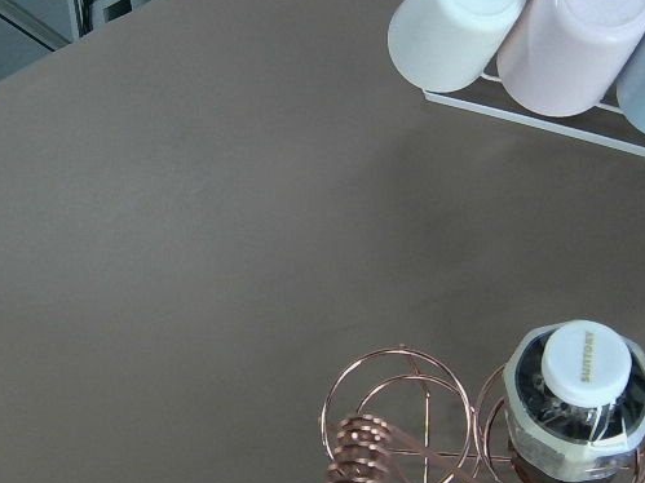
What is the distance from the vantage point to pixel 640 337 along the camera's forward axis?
1.416 ft

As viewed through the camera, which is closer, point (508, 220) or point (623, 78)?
point (623, 78)

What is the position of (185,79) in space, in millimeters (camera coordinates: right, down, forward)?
(-140, -165, 611)

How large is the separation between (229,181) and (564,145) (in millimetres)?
291

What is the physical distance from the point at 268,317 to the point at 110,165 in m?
0.244

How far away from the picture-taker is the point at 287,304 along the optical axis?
20.56 inches

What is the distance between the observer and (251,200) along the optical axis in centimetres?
55.6

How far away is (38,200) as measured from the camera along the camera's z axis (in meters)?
0.640

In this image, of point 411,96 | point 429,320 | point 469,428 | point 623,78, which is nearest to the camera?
point 623,78

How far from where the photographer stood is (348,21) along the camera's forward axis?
22.26 inches

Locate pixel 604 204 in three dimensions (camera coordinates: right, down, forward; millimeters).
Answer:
(210, -27, 459)

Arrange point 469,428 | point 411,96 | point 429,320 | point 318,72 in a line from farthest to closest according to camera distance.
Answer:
point 318,72, point 411,96, point 429,320, point 469,428

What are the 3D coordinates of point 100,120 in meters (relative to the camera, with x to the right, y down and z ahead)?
(-0.237, -0.129, 0.636)

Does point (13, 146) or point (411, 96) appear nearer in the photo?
point (411, 96)

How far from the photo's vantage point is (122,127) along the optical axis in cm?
62.4

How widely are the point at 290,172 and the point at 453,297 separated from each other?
18.5cm

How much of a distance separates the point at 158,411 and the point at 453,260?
11.59 inches

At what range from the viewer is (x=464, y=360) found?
1.528 ft

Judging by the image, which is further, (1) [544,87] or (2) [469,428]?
(2) [469,428]

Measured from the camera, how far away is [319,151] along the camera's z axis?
54.5 centimetres

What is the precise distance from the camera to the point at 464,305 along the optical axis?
47.5 cm

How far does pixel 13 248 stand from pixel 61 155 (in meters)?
0.113

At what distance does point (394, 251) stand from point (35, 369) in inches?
14.99
